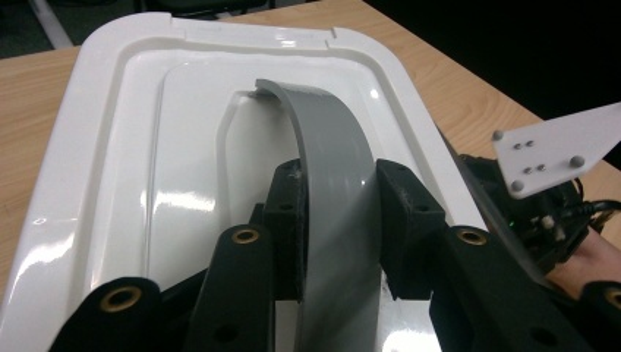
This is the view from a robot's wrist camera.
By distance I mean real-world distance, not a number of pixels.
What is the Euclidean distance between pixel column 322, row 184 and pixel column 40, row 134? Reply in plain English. The direct distance between pixel column 322, row 184 and pixel column 40, row 134 works out to 14.0 in.
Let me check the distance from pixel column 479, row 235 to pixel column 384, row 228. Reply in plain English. Taking depth into account, pixel column 479, row 235 and pixel column 384, row 228 are 1.0 in apart.
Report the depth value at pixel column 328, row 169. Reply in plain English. Along the camera's viewing axis, pixel column 328, row 169 is 3.5 in out.
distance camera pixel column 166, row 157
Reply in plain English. The distance from the camera to pixel column 166, row 157 comes out to 5.4 in.
